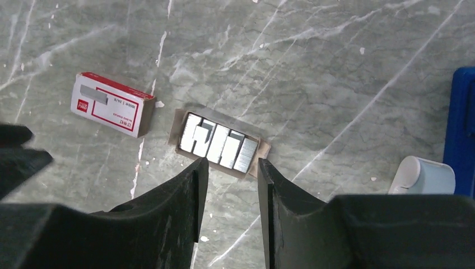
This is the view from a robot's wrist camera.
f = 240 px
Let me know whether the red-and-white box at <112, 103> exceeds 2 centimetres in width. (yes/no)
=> Yes.
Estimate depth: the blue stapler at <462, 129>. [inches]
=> 7.2 inches.
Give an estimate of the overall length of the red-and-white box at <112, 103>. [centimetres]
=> 7.4 centimetres.
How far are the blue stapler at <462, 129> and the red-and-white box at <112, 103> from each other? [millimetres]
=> 286 millimetres.
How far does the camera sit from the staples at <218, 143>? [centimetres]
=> 22.4 centimetres.
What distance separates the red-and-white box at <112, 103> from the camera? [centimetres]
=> 21.3 centimetres.
